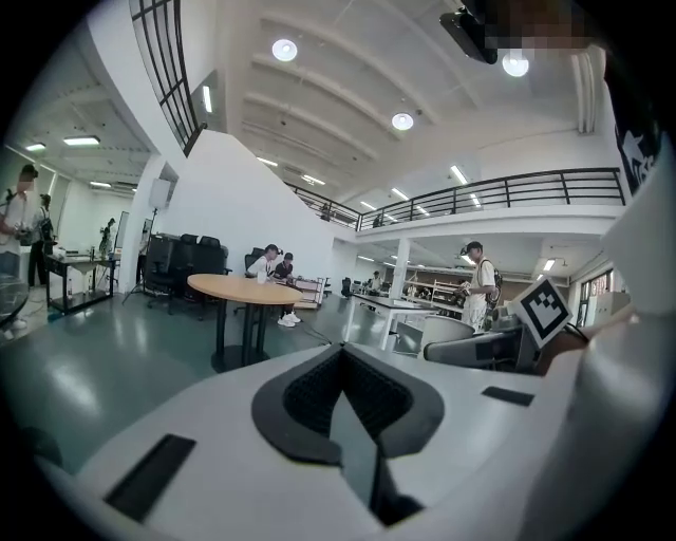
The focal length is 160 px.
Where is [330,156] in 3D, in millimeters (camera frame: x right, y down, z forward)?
(-344, -4761, 5941)

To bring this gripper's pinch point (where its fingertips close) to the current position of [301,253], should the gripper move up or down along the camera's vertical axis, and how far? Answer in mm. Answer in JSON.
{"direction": "up", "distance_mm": 426}

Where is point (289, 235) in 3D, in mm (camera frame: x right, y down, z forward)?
(-1089, -768, 3473)

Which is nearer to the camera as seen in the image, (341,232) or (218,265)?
(218,265)

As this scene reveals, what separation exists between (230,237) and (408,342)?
3956 mm

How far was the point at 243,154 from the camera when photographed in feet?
9.17

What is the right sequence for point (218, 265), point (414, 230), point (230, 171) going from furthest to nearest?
point (414, 230) > point (230, 171) > point (218, 265)

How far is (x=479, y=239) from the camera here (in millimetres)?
2955

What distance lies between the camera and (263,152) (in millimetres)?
5990

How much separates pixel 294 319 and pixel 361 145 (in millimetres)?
6385

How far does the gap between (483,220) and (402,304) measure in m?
2.69

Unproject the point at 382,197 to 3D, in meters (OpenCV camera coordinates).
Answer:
(2.180, -3.522, 7.247)

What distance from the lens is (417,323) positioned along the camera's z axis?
3901 millimetres

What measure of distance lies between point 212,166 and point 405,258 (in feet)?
16.73

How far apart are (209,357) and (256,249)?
5.999ft

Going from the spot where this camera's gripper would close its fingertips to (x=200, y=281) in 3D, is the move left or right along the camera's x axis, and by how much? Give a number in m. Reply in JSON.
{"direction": "left", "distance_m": 1.004}

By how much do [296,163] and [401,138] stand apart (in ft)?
15.58

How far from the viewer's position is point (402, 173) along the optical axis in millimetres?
4873

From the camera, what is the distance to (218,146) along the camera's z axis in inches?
97.92

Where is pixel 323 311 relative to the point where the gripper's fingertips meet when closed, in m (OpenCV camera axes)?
(-0.354, 0.956, 3.616)

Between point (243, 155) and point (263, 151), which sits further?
point (263, 151)

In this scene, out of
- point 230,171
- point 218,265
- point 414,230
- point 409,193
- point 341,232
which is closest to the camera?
point 218,265

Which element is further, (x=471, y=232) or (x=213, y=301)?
(x=471, y=232)

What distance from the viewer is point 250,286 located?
1.25 metres

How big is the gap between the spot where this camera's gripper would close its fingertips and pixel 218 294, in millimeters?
994

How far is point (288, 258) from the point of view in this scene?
2827 millimetres

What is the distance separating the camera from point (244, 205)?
9.583 ft
